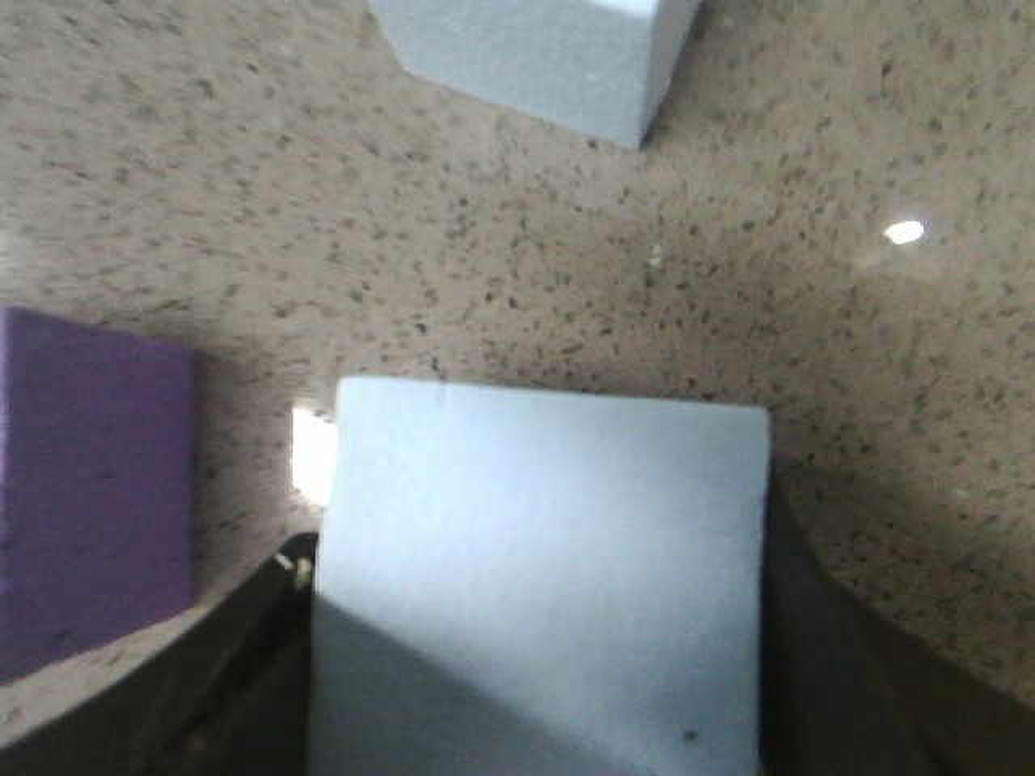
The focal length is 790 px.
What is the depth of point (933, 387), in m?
0.168
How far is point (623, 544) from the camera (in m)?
0.102
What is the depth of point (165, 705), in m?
0.073
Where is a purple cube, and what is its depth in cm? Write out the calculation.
Pixel: (94, 400)
Edge pixels: (97, 328), (97, 645)
Apparent size = 645 - 328 = 317 px
Actual size ≈ 5.8 cm
Depth = focal length × actual size / apparent size = 790 × 5.8 / 317 = 14.5 cm
